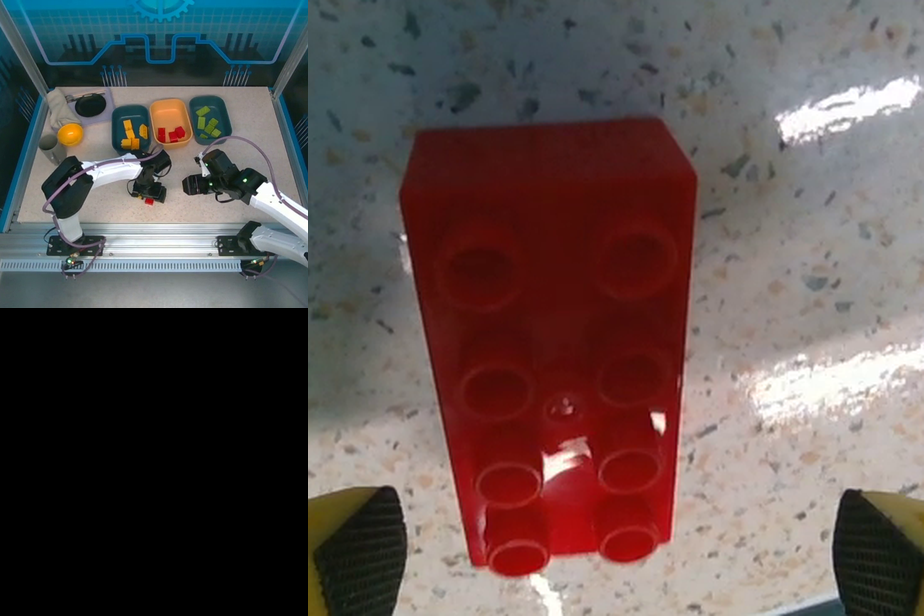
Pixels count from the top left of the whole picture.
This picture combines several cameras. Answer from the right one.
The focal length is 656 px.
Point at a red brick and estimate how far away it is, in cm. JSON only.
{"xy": [551, 334], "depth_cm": 7.8}
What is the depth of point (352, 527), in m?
0.077
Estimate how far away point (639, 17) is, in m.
0.078
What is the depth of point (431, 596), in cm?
13.3
